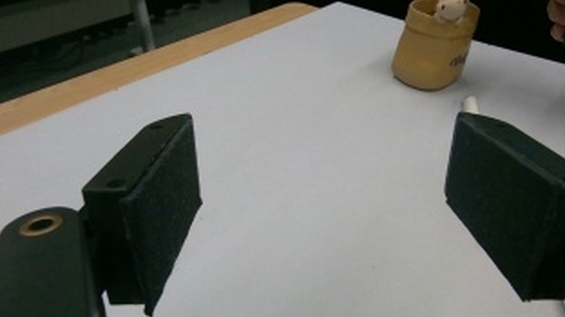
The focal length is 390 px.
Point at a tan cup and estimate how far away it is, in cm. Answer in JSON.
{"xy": [433, 42], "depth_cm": 39.5}
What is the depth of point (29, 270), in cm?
6.0
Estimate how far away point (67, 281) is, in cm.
5.8
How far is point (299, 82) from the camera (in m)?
0.439
